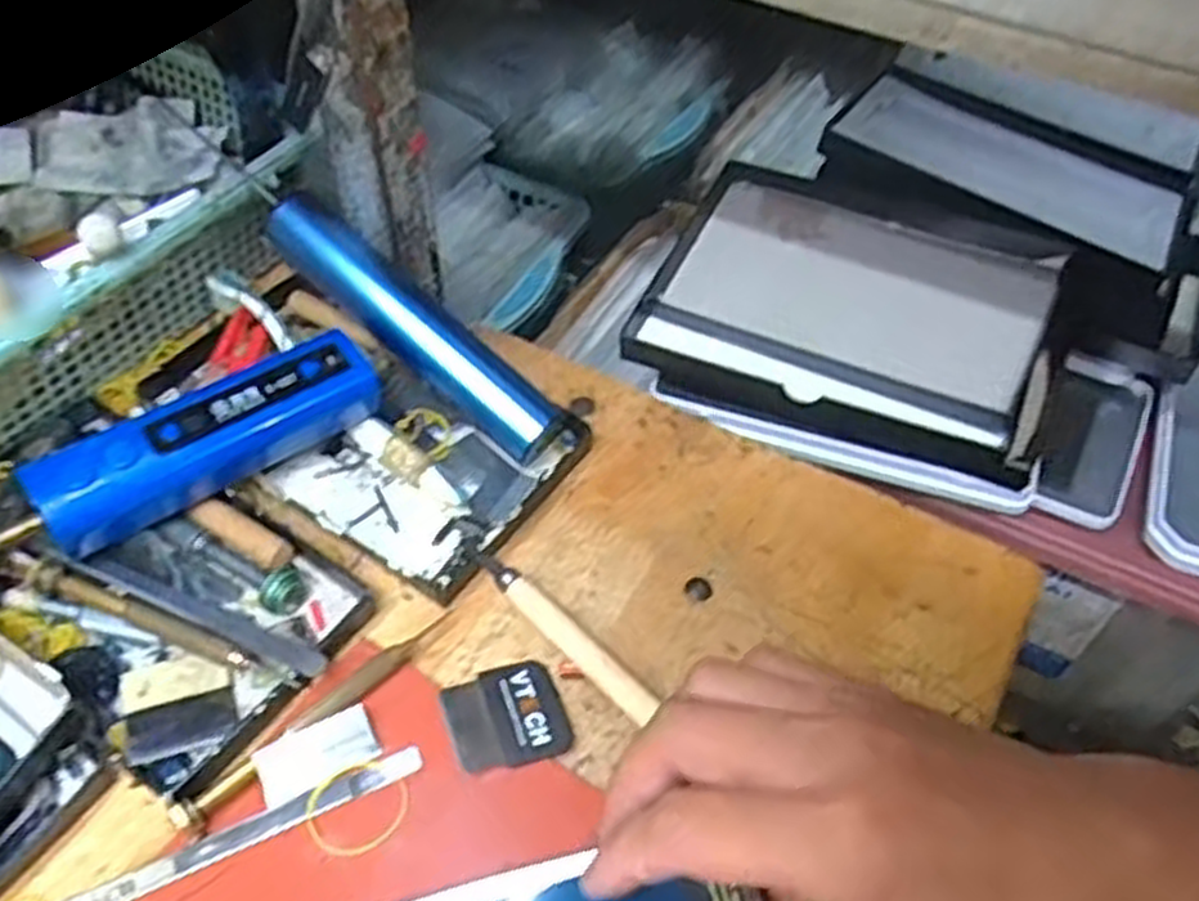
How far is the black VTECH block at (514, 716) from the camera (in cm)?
34.7
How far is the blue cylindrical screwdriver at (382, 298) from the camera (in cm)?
42.5
